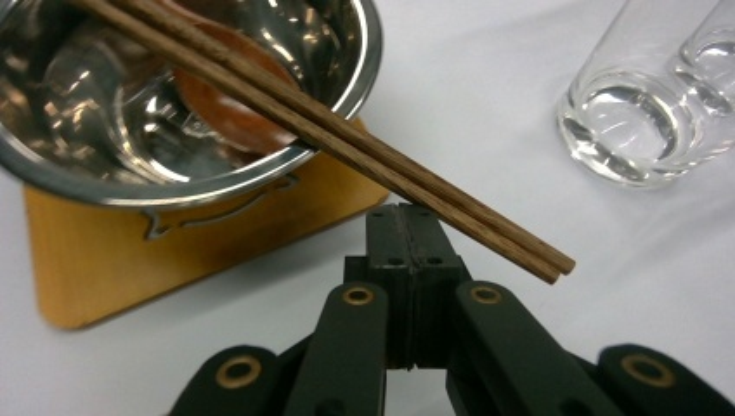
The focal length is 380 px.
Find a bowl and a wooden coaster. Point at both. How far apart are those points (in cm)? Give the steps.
Bowl: pixel (106, 143), depth ≈ 14.7 cm
Wooden coaster: pixel (106, 269), depth ≈ 13.9 cm
Difference in the image plane ≈ 4.9 cm
Depth difference = 14.7 − 13.9 = 0.8 cm
Total distance = √(difference in the image plane² + depth difference²) = √(4.9² + 0.8²) = 5.0 cm
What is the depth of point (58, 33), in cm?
14.4
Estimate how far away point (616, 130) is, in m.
0.166
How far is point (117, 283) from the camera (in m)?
0.137
